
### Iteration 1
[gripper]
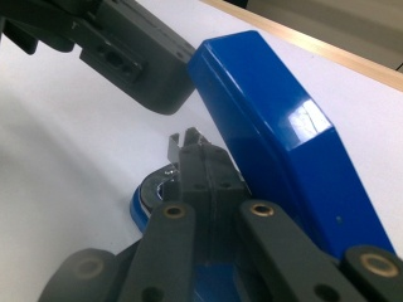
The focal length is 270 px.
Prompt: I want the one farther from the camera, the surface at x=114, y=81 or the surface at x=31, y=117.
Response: surface at x=31, y=117


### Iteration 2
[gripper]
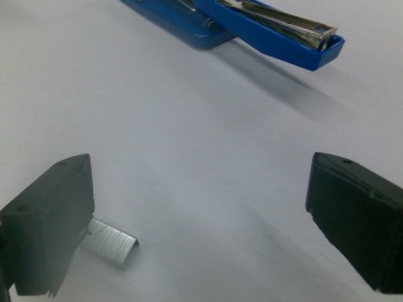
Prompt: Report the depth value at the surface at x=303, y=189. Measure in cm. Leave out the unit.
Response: 14.3

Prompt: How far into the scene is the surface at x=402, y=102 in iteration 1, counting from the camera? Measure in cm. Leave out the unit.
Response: 24.5


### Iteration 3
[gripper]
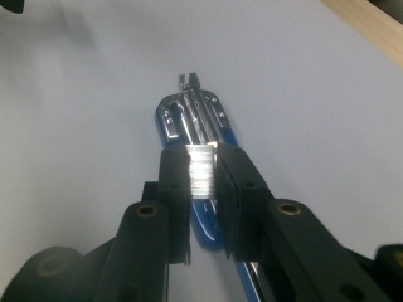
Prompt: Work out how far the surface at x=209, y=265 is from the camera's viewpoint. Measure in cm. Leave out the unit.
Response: 17.6

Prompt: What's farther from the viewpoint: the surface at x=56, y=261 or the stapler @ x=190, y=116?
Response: stapler @ x=190, y=116

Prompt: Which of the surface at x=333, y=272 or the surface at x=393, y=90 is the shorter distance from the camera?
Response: surface at x=333, y=272

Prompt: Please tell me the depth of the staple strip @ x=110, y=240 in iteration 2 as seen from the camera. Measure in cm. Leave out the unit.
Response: 12.2

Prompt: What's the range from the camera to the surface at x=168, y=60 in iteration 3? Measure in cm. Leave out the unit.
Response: 28.8

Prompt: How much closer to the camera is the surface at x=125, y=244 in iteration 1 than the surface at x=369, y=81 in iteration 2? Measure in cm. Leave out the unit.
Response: 7.2

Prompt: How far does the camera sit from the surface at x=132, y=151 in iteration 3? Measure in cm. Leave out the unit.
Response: 22.0

